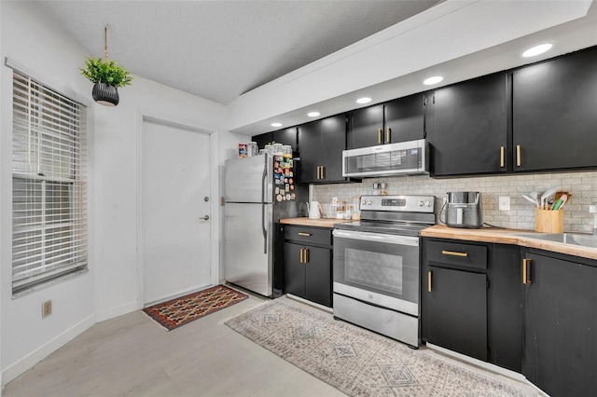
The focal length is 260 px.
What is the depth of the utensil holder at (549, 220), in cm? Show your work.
Opposite edges: (534, 220), (563, 220)
Actual size: about 21.2 cm
Size in pixels = 563 - 534 = 29 px
Distance from the camera = focal length * actual size / size in pixels = 260 * 21.2 / 29 = 190.1 cm
